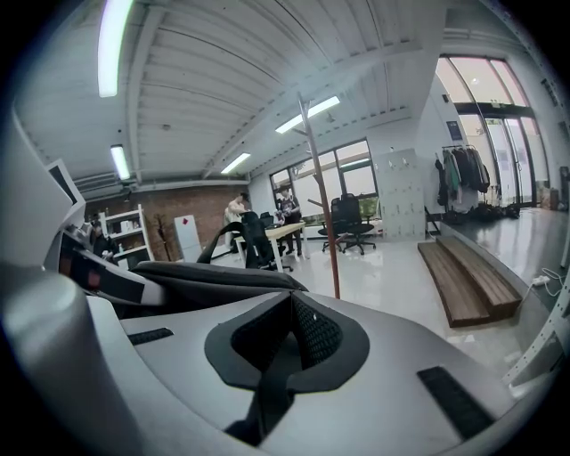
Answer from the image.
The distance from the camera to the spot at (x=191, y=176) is 343 cm.
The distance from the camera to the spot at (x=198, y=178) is 359 cm.
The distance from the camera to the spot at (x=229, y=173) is 420 cm.
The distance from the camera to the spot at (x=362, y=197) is 318 cm.
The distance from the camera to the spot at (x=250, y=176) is 483 cm.
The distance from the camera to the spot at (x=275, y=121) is 218 cm.
